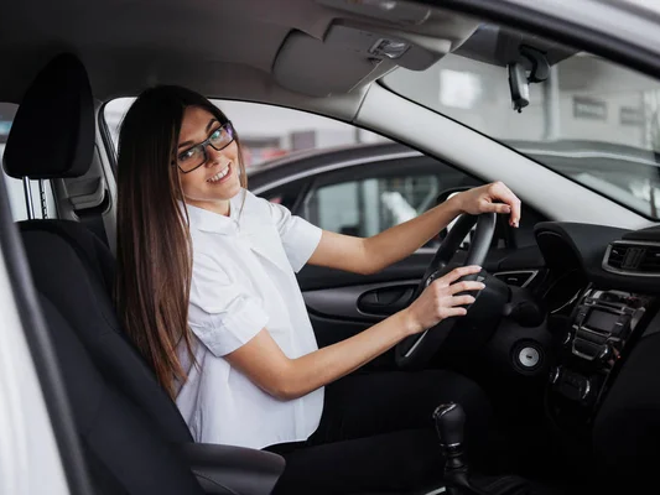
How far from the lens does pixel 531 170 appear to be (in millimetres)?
2262

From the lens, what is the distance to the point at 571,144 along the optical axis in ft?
18.7

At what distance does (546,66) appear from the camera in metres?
1.86

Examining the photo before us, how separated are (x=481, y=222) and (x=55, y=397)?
109cm

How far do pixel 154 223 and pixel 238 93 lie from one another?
0.85 m

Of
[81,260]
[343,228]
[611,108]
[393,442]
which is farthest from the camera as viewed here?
[611,108]

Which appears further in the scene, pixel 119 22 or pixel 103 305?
pixel 119 22

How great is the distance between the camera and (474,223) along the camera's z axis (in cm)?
189

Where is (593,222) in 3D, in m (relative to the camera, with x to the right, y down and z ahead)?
(0.71, -0.07, 2.18)

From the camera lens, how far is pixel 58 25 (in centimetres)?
176

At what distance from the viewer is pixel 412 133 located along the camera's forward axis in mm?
2318

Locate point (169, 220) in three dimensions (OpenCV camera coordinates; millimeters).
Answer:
(-313, -52, 1581)

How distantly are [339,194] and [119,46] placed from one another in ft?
10.4

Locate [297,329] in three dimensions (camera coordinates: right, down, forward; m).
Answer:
(-0.07, 0.18, 1.76)

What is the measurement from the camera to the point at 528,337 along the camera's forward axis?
78.2 inches

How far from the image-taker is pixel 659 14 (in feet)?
2.78

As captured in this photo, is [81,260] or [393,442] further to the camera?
[393,442]

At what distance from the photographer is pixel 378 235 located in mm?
2104

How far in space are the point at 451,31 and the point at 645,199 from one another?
104 cm

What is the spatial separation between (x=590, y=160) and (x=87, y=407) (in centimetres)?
266

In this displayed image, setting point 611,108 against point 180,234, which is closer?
point 180,234

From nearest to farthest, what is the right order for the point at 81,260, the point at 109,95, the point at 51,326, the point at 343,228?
the point at 51,326
the point at 81,260
the point at 109,95
the point at 343,228

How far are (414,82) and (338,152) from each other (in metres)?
1.54
